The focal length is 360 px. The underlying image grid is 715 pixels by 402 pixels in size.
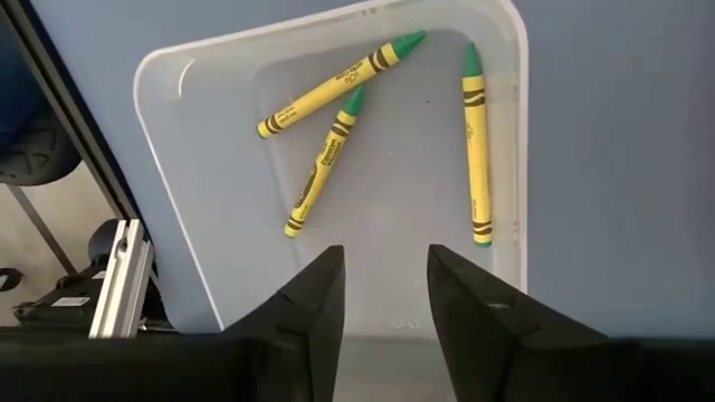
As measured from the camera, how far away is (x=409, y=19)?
0.490 ft

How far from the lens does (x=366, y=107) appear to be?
16.9cm

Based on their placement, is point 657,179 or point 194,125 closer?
point 657,179

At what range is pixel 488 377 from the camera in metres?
0.073

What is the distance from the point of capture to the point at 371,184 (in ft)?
0.609

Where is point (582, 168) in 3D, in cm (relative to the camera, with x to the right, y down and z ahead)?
(9.9, -1.4, 15.7)

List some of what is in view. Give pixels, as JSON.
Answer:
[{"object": "clear tray", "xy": [335, 168]}]

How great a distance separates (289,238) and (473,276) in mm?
150

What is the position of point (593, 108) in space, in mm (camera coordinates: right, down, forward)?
(96, -37, 146)

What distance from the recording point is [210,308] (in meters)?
0.268

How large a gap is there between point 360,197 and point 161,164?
12.7cm

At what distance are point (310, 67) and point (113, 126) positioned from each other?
0.449 feet

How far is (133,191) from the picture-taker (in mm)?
240

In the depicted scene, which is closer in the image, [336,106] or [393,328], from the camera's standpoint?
[336,106]

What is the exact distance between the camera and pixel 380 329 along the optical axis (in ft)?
0.747

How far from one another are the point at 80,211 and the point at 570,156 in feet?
4.671

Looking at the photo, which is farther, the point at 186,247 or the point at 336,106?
the point at 186,247

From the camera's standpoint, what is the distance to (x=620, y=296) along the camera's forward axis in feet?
0.586
